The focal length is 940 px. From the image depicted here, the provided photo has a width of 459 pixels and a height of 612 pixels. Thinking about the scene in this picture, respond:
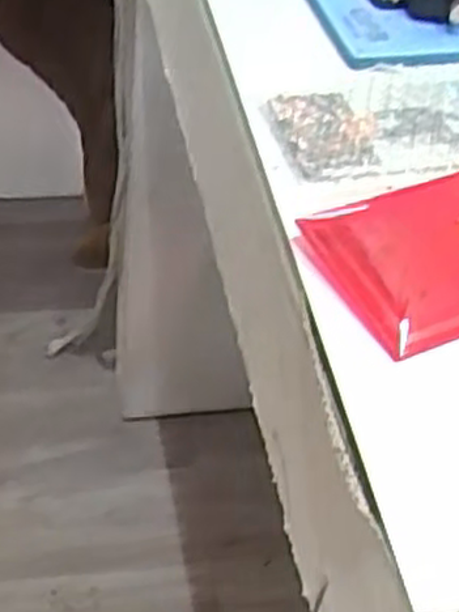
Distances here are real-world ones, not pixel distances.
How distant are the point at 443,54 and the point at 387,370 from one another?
0.243 metres

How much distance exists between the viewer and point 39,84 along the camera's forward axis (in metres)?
1.354

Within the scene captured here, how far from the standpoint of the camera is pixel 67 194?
5.133ft

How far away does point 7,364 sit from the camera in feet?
4.727

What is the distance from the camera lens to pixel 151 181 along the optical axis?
3.777 feet

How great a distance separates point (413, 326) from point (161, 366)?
97.3cm

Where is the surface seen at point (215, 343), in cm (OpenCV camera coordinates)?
(-2.0, 5.3, 130.2)

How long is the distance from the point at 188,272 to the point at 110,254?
0.107 meters

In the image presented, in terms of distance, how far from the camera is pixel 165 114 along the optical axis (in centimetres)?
103.8

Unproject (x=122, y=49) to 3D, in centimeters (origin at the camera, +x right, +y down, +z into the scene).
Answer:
(-10.4, -24.4, 93.6)

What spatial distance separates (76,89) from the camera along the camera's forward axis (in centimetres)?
135.3

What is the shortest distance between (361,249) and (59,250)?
1.190 meters

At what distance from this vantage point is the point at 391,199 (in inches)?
18.43

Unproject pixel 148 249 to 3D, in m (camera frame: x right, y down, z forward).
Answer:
(-0.108, -0.073, 1.252)

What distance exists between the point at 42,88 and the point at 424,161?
97.0cm

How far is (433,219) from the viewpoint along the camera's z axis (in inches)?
17.84

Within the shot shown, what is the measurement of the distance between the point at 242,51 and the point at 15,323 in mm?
637

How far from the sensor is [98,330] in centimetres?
139.8
